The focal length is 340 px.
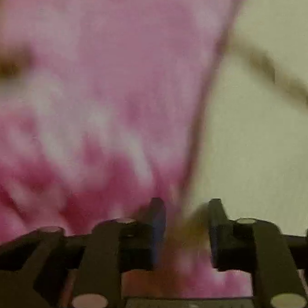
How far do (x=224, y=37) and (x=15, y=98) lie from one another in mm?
113

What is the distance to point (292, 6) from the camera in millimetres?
187

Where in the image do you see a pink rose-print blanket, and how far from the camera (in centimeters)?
[83,38], 14.4 centimeters

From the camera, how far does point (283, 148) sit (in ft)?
0.60

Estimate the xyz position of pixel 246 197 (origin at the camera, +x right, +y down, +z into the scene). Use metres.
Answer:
(0.048, 0.023, 0.168)

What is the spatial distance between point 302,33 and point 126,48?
0.389ft

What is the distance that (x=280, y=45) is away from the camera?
184 millimetres

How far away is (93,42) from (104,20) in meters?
0.01

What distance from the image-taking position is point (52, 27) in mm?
139

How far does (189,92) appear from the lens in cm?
16.2

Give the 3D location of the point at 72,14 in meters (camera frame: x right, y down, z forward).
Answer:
(-0.040, -0.065, 0.143)

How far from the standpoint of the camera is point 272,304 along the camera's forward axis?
0.193 ft

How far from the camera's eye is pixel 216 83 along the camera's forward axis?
0.553 feet

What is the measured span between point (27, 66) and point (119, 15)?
0.168 ft

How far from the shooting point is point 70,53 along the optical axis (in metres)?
0.14
